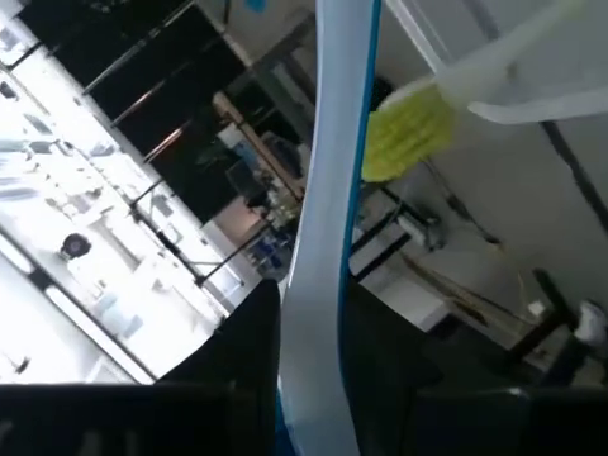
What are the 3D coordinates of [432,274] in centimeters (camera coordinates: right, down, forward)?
(130.6, 47.3, 427.9)

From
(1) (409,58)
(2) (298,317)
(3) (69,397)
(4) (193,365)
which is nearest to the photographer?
(3) (69,397)

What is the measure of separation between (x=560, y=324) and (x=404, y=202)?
4.673 ft

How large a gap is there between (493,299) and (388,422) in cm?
386.9

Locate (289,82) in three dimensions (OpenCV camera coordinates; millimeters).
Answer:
(-110, -1059, 3002)

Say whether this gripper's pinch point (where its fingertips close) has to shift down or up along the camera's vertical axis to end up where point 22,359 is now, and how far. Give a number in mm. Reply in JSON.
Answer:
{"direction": "down", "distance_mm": 806}

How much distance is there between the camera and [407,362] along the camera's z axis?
66 mm

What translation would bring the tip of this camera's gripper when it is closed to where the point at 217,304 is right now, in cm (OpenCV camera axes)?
(-99.9, 85.5, 452.6)

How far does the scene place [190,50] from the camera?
436.1 centimetres

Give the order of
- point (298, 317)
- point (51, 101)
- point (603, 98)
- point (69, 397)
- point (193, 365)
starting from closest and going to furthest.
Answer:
1. point (69, 397)
2. point (193, 365)
3. point (298, 317)
4. point (603, 98)
5. point (51, 101)

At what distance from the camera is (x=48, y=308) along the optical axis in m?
2.798

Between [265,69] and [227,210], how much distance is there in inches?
80.14

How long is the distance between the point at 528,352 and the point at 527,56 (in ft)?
9.707

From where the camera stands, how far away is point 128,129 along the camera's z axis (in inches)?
168.52

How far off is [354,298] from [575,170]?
203.1 cm

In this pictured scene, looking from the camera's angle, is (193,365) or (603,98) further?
(603,98)

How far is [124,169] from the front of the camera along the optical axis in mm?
4235

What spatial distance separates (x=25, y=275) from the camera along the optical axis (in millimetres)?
2697

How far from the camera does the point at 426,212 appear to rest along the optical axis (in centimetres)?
341.5

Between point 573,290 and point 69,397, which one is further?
point 573,290

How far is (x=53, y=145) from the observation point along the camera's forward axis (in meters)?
4.032

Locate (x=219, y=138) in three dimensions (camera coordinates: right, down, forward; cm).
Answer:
(-58.1, -61.4, 279.6)

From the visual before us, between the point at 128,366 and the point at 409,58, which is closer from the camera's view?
the point at 409,58

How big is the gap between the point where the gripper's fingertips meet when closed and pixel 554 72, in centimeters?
13.9

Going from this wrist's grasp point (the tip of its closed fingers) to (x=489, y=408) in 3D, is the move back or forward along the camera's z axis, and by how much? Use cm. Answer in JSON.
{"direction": "back", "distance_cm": 6.5}

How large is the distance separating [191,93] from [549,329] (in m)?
3.904

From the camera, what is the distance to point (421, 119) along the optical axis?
7.41 inches
